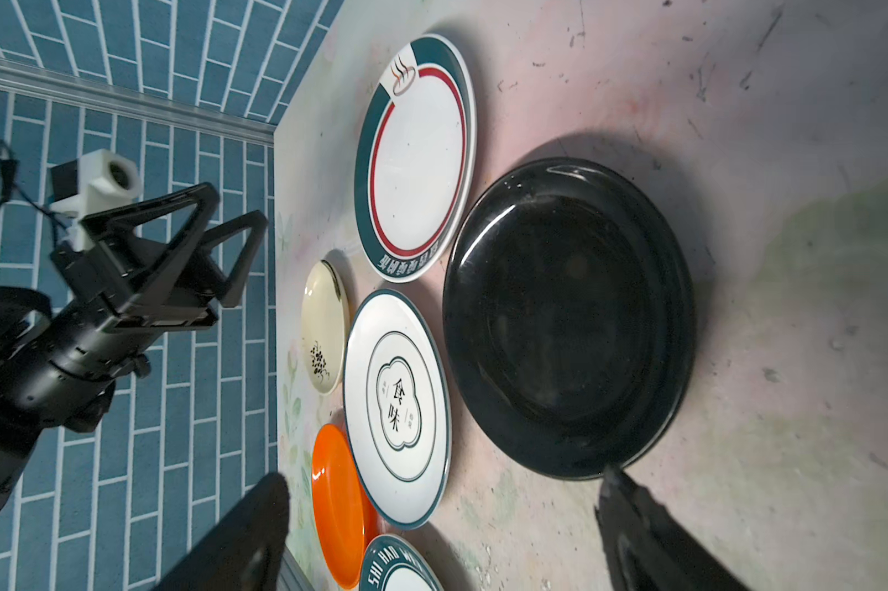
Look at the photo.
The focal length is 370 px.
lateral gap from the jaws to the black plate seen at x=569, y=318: Right by 7.1 centimetres.
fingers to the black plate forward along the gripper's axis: 9.9 centimetres.
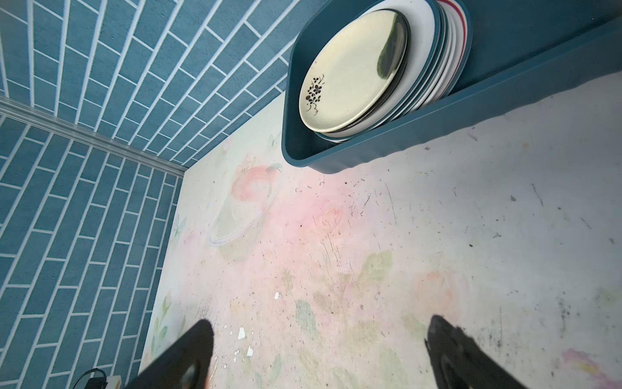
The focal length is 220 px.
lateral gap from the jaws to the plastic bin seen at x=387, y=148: Right by 8.3 centimetres.
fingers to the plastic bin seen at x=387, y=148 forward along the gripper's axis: 18.1 centimetres.
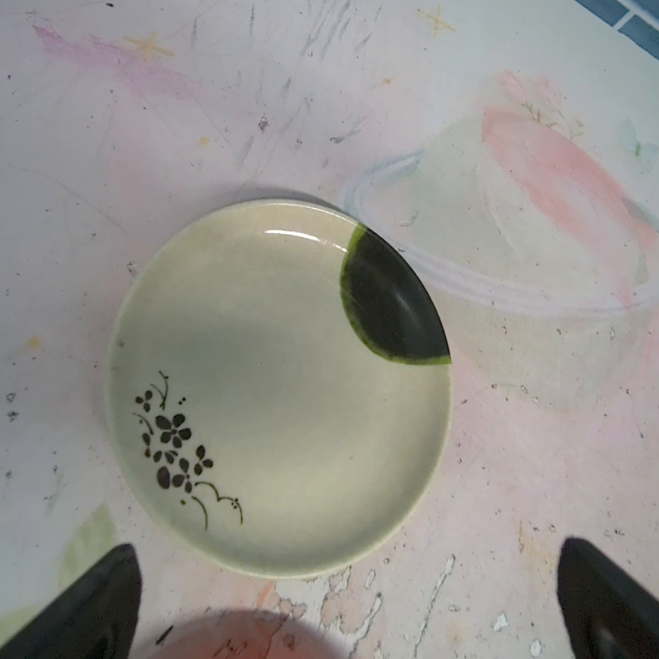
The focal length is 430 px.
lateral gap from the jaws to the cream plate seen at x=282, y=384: Left by 2.9 centimetres.
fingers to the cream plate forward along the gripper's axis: 10.4 centimetres.
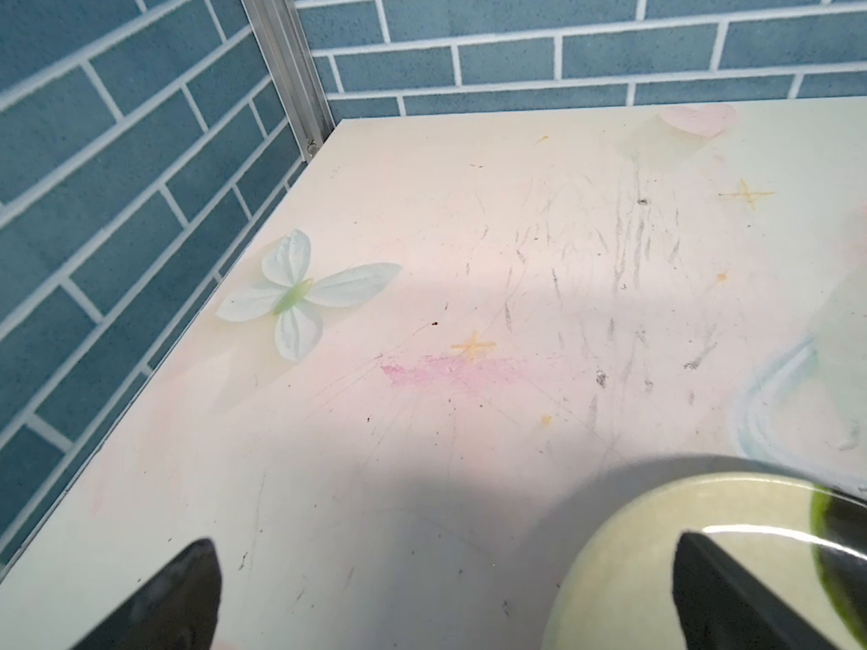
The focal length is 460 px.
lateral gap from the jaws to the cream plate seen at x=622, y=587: Right by 6.4 centimetres.
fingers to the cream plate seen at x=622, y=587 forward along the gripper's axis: 3.9 centimetres.
